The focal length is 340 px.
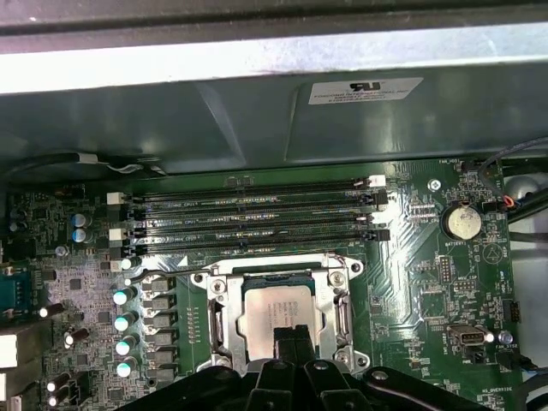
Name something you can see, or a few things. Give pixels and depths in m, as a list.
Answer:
- cpu cover [342, 318]: 0.196 m

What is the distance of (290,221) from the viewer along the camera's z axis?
0.204 metres

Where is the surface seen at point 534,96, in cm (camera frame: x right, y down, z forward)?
(8.8, -3.8, 11.3)

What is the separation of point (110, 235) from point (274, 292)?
0.317ft

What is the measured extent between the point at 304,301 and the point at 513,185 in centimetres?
16.0

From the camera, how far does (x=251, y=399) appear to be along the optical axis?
0.089 m

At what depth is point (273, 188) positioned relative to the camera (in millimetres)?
204

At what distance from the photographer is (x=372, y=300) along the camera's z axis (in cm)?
20.3

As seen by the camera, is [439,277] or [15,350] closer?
[15,350]

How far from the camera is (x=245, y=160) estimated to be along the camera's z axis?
0.186m

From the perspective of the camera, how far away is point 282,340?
0.461 feet

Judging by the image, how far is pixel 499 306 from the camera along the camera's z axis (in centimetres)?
20.4

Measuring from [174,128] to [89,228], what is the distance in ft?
0.390

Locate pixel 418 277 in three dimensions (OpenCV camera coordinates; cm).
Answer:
(8.8, 4.2, 20.4)

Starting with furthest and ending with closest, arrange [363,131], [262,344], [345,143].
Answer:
1. [262,344]
2. [345,143]
3. [363,131]

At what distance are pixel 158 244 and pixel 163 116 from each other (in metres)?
0.112

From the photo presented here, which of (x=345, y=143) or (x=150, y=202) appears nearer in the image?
(x=345, y=143)

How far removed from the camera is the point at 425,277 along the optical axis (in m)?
0.204
